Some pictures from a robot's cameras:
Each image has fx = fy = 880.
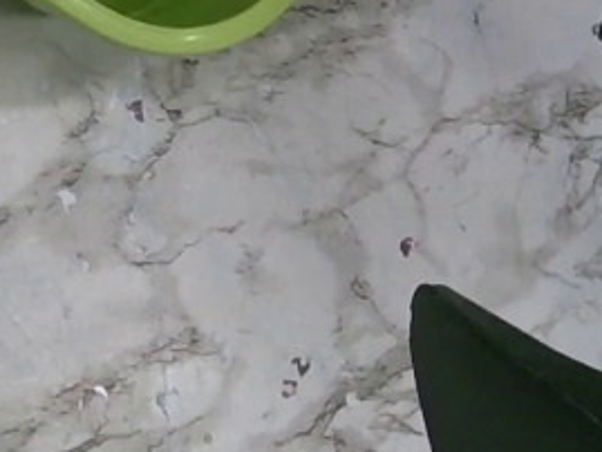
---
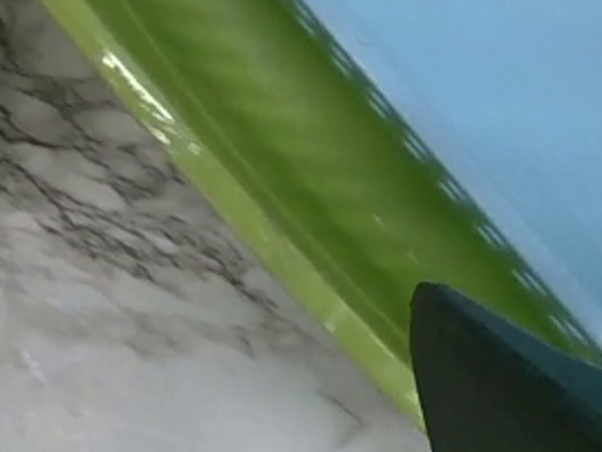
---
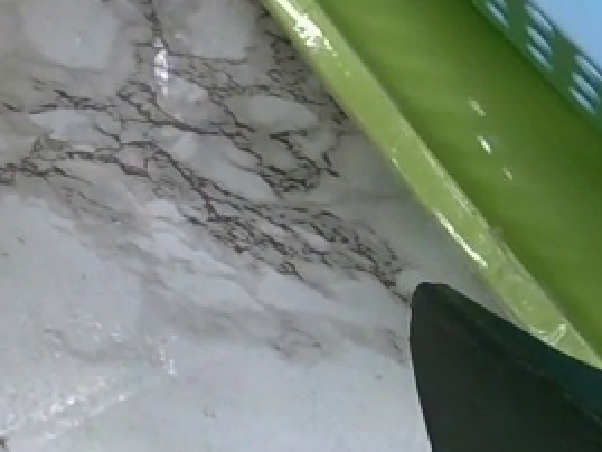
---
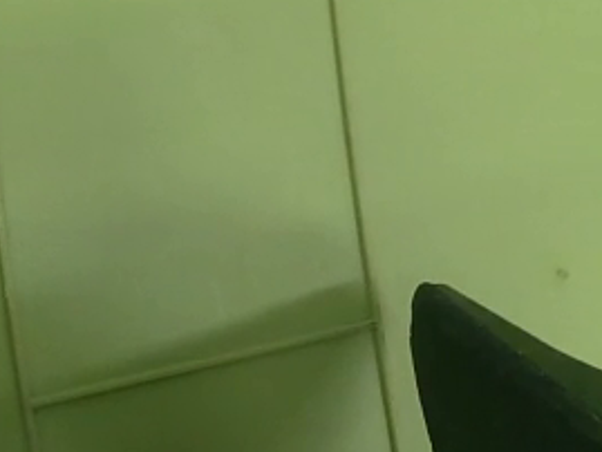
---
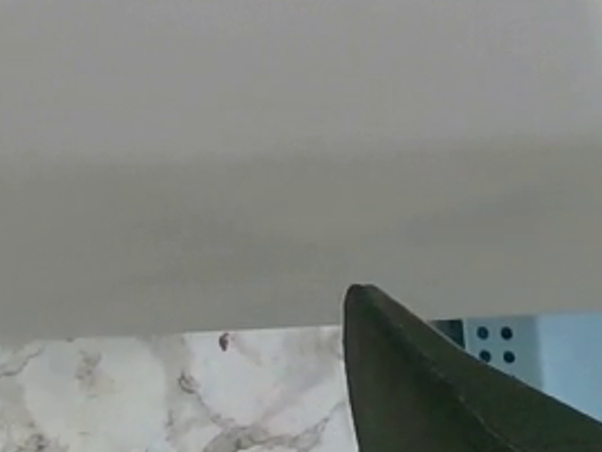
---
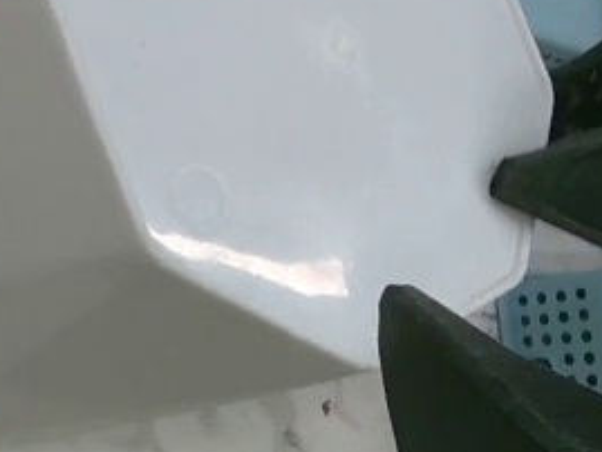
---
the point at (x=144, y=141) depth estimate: 185 millimeters
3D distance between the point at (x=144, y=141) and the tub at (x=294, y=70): 48 millimeters
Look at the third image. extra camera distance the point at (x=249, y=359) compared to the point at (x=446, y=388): 137 millimeters
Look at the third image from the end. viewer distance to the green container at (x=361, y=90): 159 millimeters
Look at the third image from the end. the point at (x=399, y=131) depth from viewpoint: 163 millimeters
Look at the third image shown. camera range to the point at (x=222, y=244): 267 millimeters
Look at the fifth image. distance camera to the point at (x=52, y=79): 178 millimeters
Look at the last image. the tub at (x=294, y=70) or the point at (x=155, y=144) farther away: the tub at (x=294, y=70)
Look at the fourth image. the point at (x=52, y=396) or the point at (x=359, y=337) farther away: the point at (x=359, y=337)
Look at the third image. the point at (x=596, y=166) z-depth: 271 millimeters
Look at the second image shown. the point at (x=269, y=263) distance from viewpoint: 205 millimeters
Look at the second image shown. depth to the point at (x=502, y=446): 112 millimeters
